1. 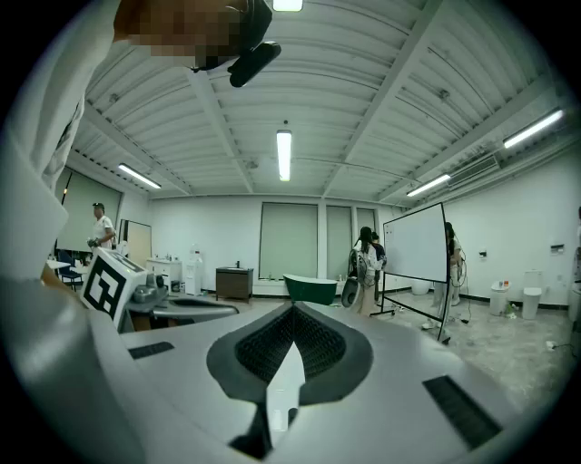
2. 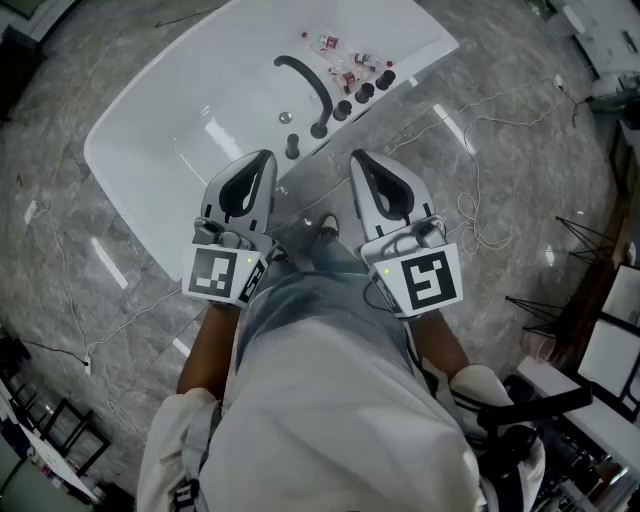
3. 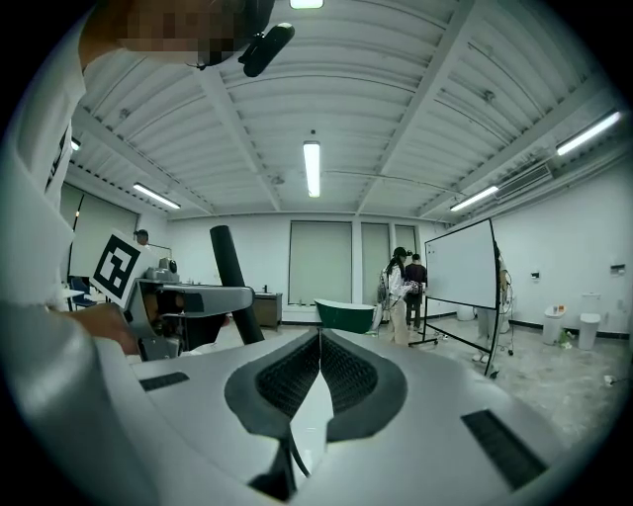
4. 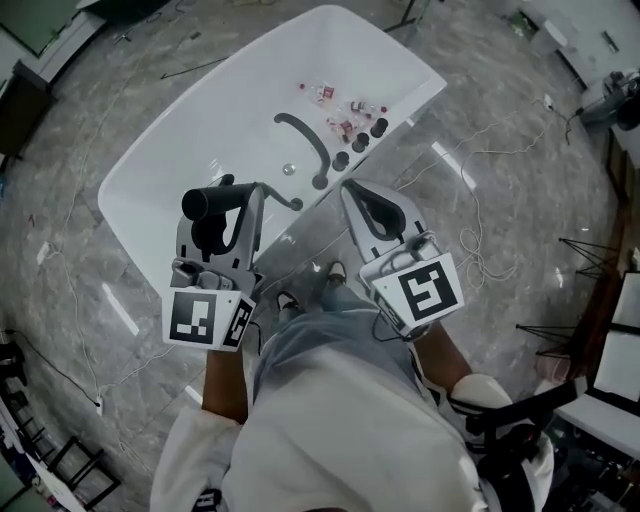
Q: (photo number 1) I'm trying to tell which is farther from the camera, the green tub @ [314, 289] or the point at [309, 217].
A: The point at [309, 217].
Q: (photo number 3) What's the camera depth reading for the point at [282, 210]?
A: Around 13 feet.
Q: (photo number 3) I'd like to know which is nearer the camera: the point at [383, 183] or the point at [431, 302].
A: The point at [383, 183].
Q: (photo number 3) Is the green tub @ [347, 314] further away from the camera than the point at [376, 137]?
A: Yes.
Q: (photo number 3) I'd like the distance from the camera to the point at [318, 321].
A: Around 12 feet.
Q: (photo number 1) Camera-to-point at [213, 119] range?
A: Around 5 feet.
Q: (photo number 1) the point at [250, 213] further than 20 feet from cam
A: No.
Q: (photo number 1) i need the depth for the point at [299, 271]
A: Around 13 feet.
